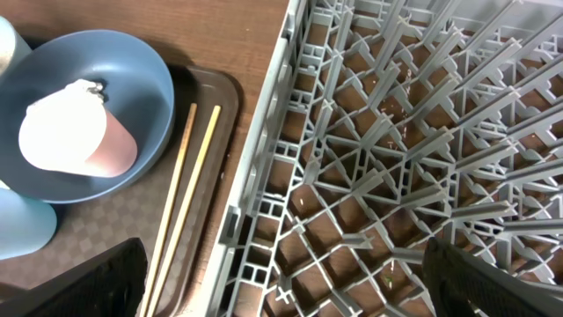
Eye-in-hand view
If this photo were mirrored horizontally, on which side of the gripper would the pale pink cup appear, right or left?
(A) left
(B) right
B
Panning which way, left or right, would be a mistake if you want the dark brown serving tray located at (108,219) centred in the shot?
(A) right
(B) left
A
